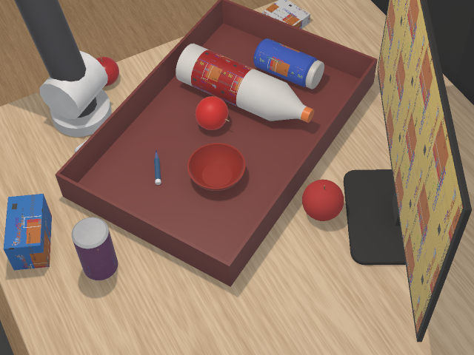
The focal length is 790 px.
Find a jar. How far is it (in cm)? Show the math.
Position in the image: (288, 63)
Edges: (255, 50), (321, 77)
Apparent size = √((321 - 255)² + (77 - 50)²) = 71 px
True size ≈ 15.7 cm
Distance = focal length · true size / apparent size = 790 · 15.7 / 71 = 174.7 cm
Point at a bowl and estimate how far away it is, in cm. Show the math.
Position in the image: (216, 166)
Edges: (187, 166), (244, 166)
Apparent size = 244 - 187 = 57 px
True size ≈ 11.5 cm
Distance = focal length · true size / apparent size = 790 · 11.5 / 57 = 159.4 cm
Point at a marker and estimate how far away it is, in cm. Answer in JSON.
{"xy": [157, 169], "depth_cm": 160.6}
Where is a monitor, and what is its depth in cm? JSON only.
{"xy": [415, 166], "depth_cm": 127.6}
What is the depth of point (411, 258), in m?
1.316
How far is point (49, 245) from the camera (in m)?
1.514
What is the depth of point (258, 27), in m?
1.822
